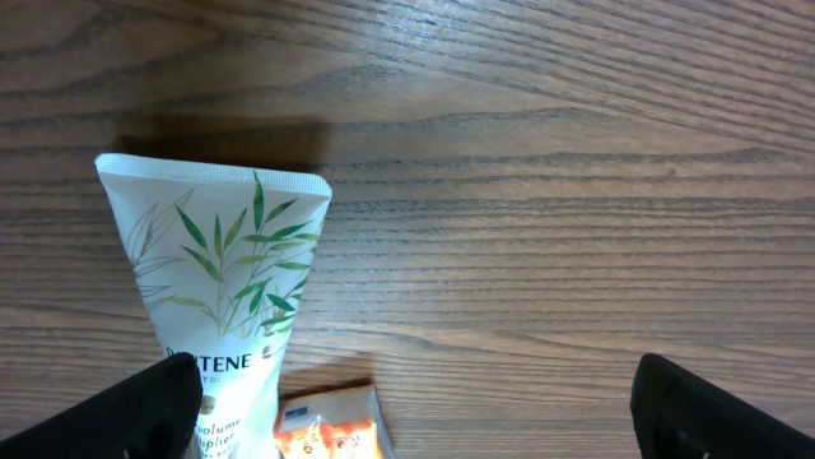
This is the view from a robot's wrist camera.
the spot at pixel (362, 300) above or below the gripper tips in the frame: Above
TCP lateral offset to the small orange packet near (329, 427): Left by 4 centimetres
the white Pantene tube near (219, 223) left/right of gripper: Left
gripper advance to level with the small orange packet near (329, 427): 7 centimetres
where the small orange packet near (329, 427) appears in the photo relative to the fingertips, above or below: Below
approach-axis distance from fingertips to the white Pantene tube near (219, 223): 6 centimetres
